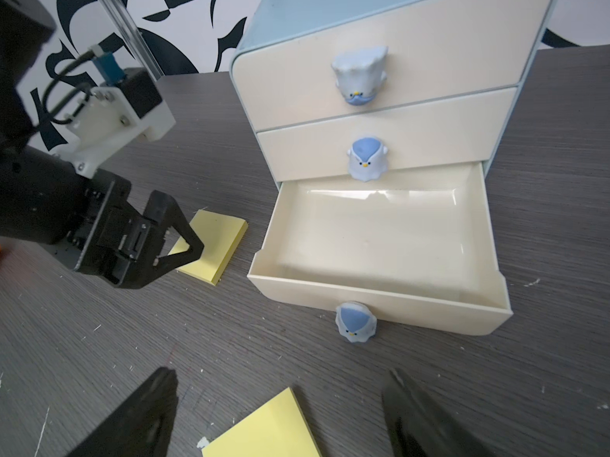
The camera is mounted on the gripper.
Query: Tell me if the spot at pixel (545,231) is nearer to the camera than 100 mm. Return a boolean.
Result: False
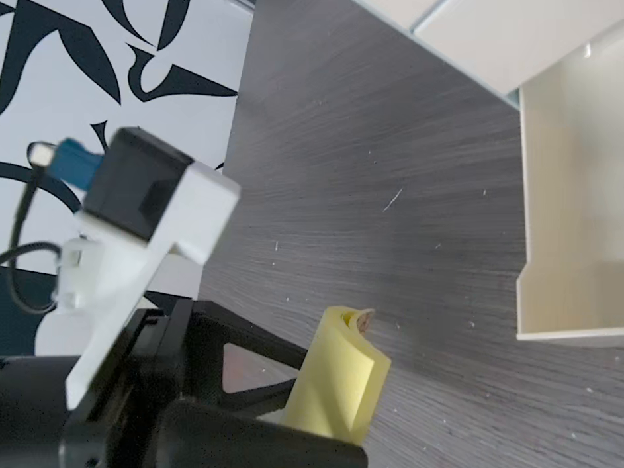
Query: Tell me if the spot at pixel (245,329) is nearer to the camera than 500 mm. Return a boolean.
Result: True
